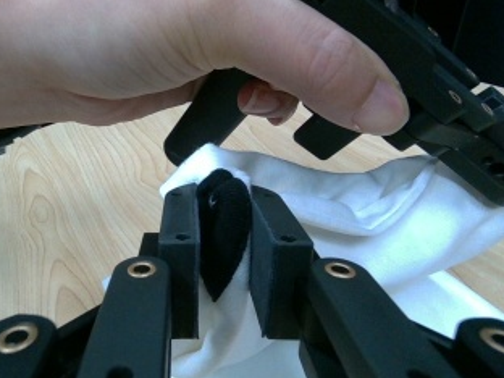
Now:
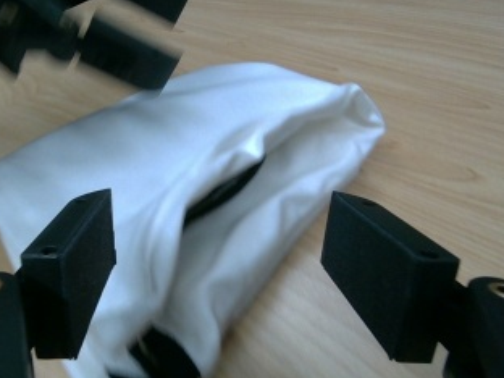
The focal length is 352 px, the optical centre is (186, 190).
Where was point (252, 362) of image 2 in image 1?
out of view
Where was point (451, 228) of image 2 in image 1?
out of view
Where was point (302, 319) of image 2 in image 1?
out of view
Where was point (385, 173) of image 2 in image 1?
out of view
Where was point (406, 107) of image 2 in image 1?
out of view
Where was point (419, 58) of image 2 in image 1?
out of view
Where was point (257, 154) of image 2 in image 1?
out of view
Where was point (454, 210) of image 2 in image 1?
out of view
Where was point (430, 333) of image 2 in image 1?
on the gripper
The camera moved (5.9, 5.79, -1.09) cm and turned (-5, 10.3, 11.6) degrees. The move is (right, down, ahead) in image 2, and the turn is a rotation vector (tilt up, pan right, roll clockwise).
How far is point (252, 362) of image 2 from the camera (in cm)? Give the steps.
Same point in image 1: out of view, so can't triangulate
Depth by eye ≈ 13.7 cm
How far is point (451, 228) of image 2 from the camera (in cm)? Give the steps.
Same point in image 1: out of view, so can't triangulate
Depth by eye ≈ 16.2 cm
